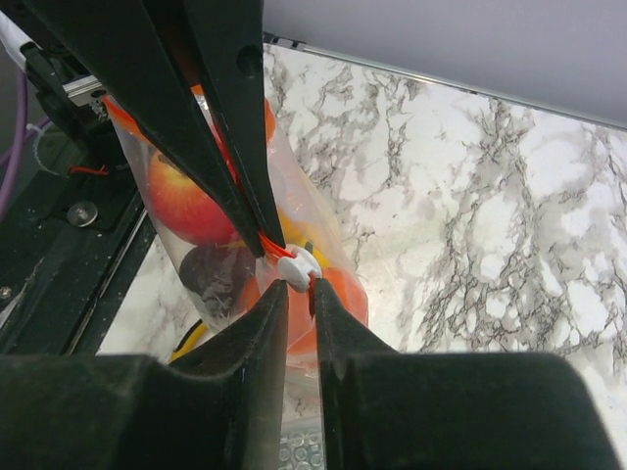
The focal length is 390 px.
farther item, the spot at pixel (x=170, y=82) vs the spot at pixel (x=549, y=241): spot at pixel (x=549, y=241)
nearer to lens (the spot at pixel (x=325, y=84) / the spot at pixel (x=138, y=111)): spot at pixel (x=138, y=111)
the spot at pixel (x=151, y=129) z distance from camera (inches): 4
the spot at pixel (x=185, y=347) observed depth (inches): 14
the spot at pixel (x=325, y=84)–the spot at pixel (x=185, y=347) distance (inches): 14
